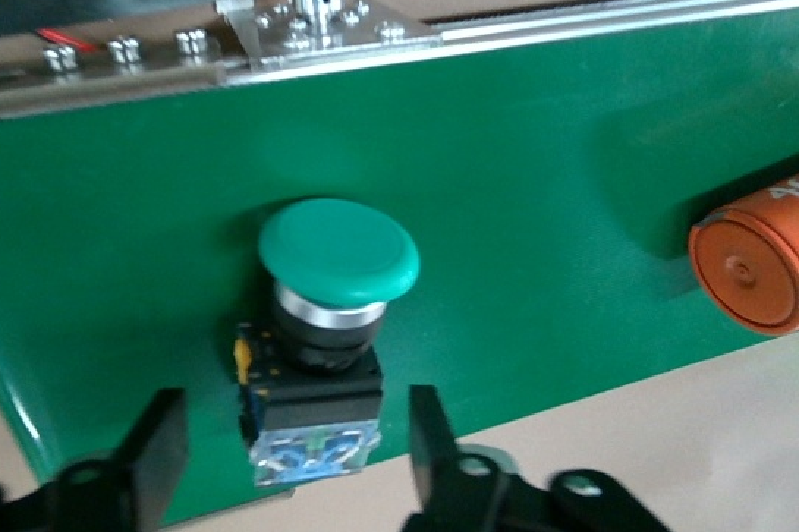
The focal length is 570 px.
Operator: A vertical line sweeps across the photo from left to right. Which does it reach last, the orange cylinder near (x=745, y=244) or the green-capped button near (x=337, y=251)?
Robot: The orange cylinder.
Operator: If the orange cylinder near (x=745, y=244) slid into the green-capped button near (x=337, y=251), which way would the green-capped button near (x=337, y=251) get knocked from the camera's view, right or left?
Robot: Left.
